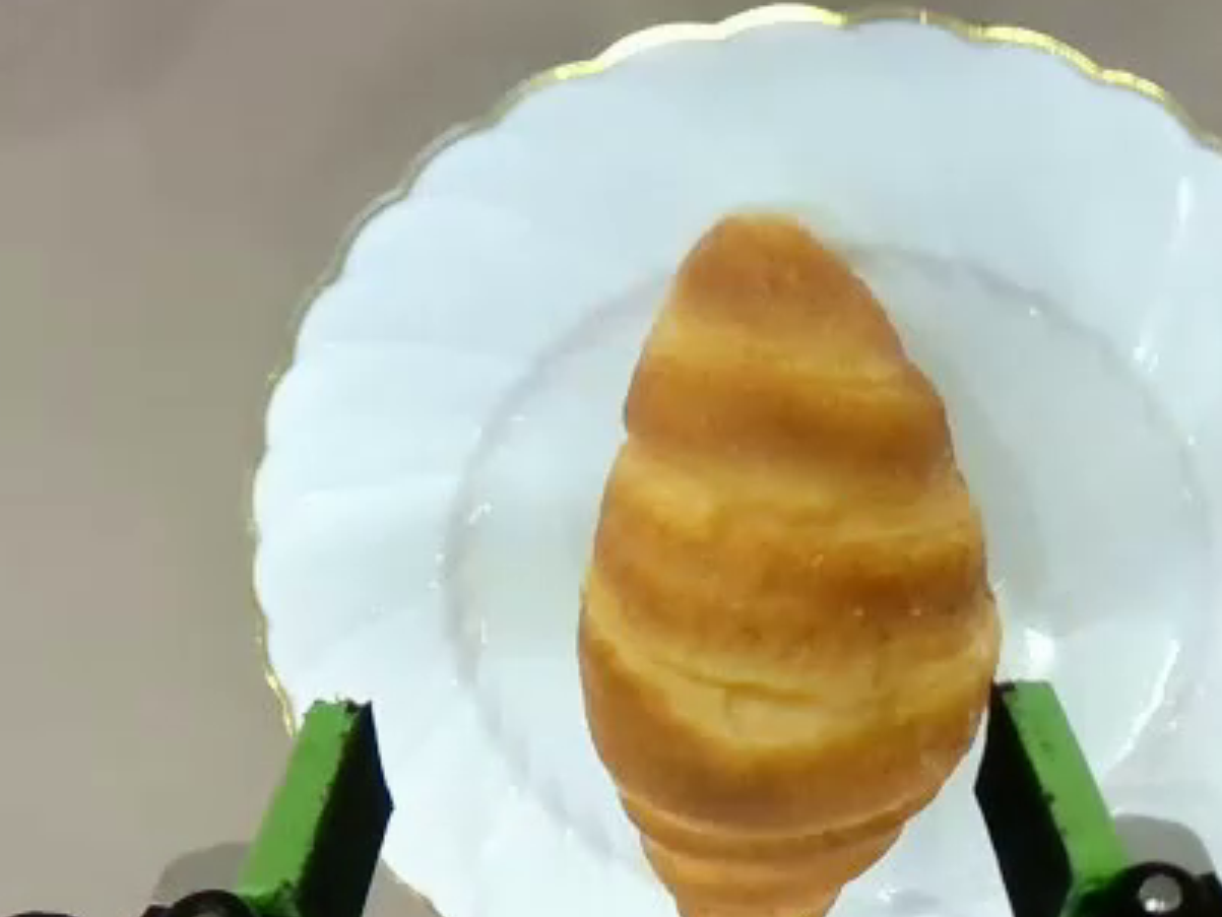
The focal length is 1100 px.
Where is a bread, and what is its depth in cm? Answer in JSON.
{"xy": [781, 580], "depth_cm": 15.3}
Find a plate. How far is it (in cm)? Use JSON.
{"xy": [1174, 364], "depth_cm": 16.4}
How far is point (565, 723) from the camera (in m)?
0.212
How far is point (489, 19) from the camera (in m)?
0.178
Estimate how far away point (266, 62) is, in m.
0.188
